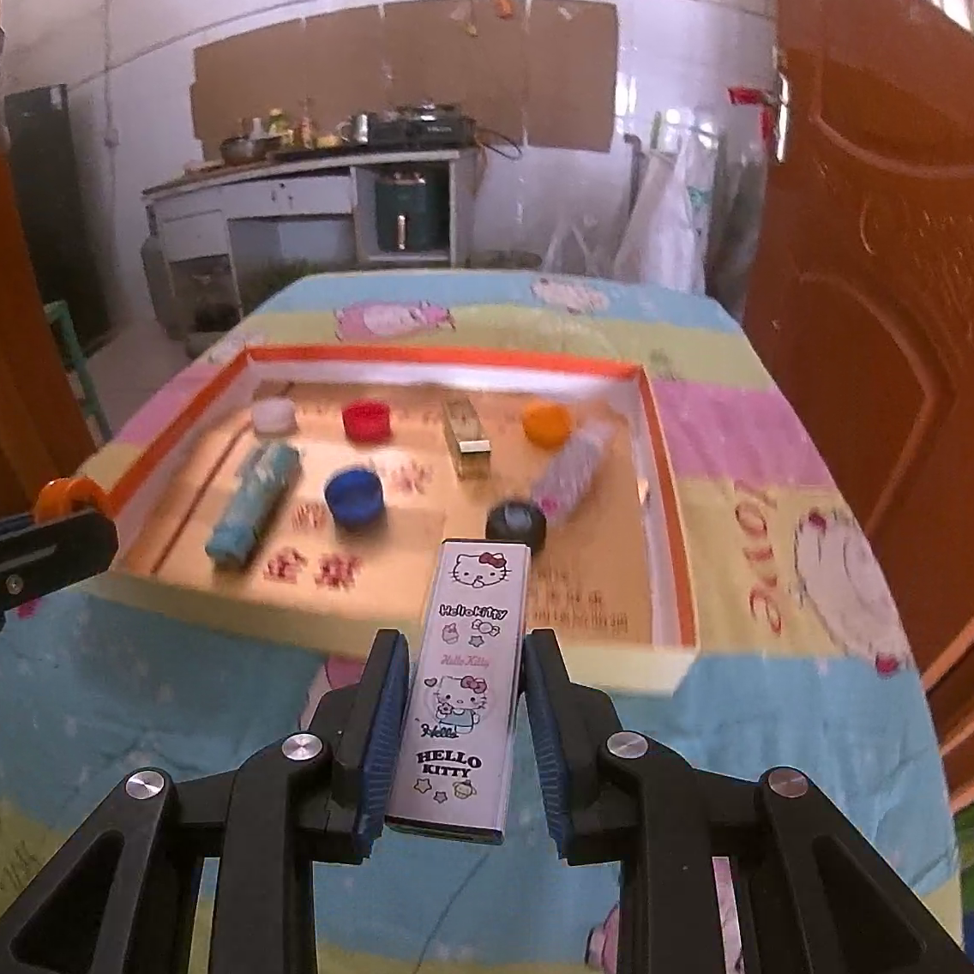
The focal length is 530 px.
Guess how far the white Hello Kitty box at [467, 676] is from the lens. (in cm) 11.3cm
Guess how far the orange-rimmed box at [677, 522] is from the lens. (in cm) 22.8cm
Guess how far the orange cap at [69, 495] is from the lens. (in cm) 12.3cm
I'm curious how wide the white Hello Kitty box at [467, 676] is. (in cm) 2.3cm
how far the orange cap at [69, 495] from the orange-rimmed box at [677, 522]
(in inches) 9.3in
